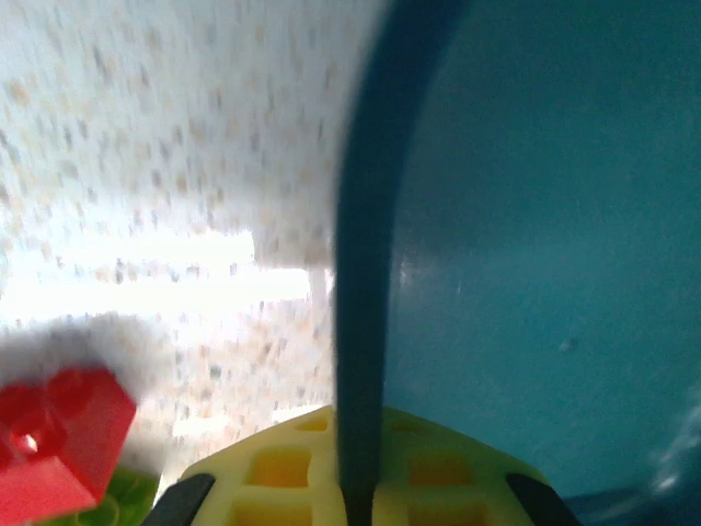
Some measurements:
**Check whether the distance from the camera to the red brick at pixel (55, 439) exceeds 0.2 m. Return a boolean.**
false

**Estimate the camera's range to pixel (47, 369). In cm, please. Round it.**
12 cm

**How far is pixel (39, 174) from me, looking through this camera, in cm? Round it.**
10 cm

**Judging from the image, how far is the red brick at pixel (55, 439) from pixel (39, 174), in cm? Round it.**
6 cm

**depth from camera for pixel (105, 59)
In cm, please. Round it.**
9 cm

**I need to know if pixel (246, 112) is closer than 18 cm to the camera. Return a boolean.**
true

